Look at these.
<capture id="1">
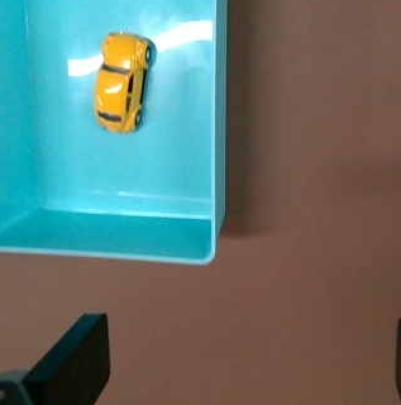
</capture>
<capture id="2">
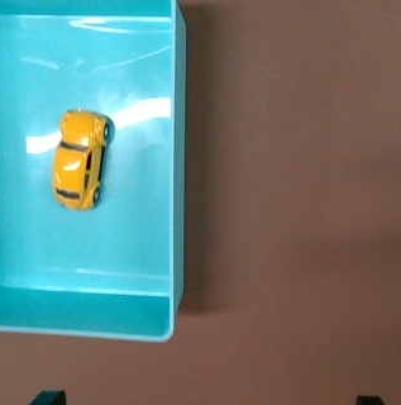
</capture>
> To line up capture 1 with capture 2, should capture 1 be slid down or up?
Down
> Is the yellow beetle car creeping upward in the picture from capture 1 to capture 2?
No
